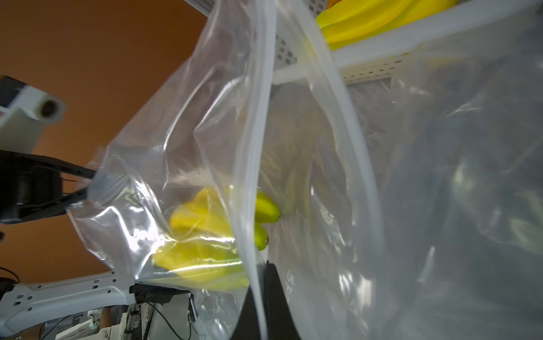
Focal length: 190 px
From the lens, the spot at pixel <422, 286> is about 16.4cm away.
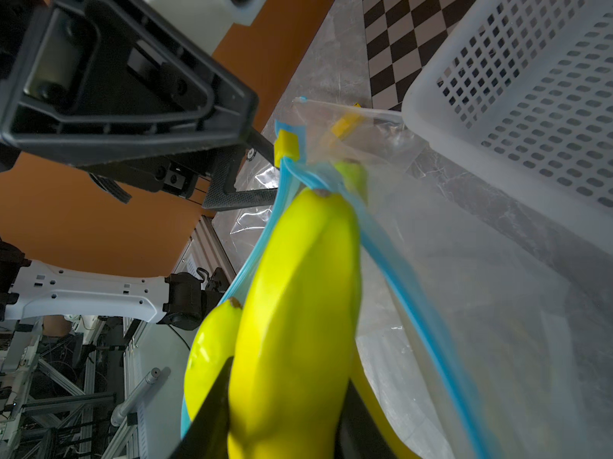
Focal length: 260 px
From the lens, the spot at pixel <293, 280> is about 6.3cm away.
